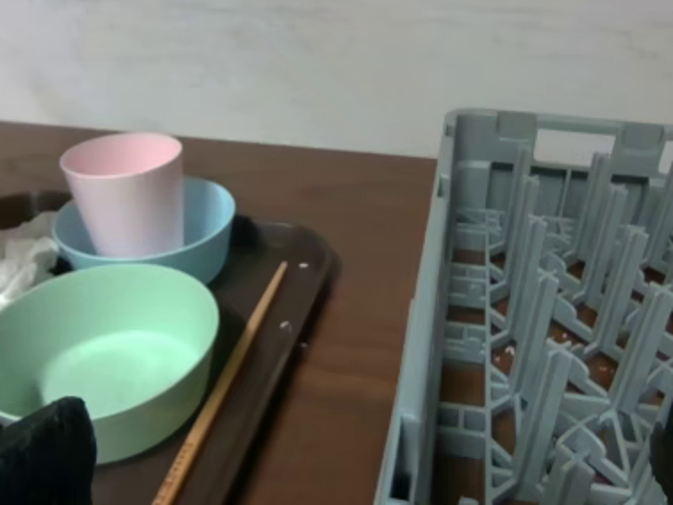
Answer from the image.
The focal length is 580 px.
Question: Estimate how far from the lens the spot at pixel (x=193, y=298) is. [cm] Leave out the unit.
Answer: 33.4

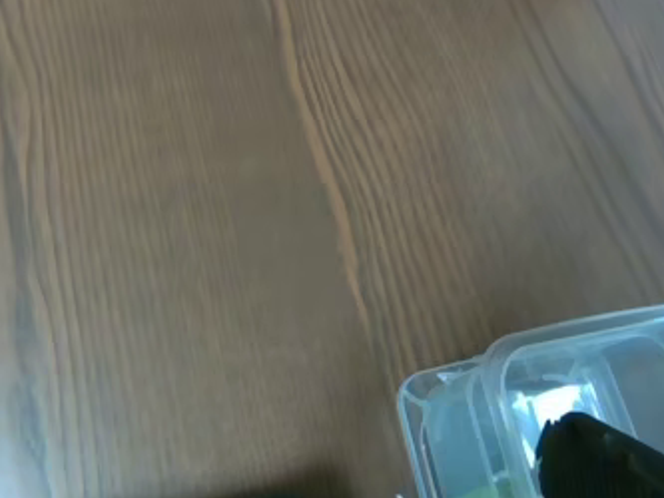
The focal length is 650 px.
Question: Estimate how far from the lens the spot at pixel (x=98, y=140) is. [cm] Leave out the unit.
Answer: 38.7

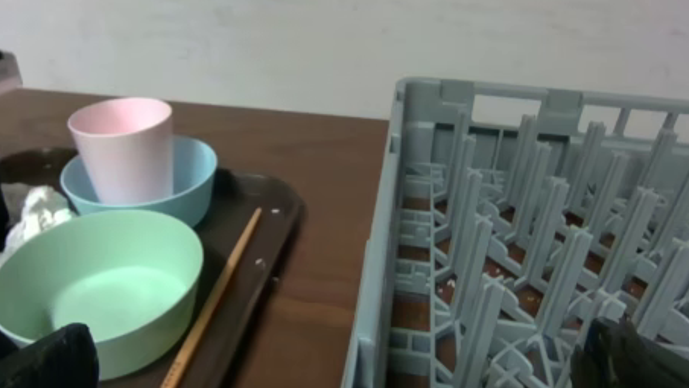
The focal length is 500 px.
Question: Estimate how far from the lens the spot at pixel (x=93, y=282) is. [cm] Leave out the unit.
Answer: 32.9

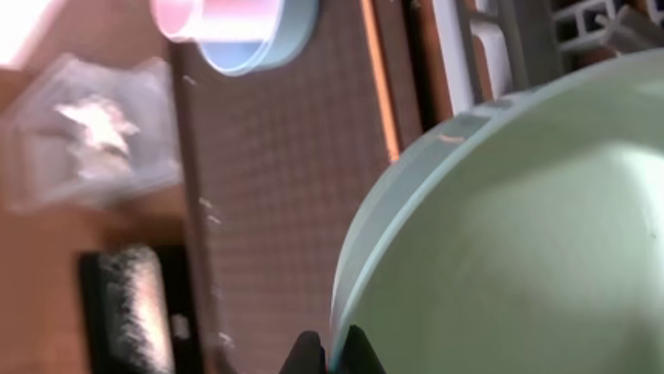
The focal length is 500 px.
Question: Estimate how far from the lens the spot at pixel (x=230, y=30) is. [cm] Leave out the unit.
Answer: 37.0

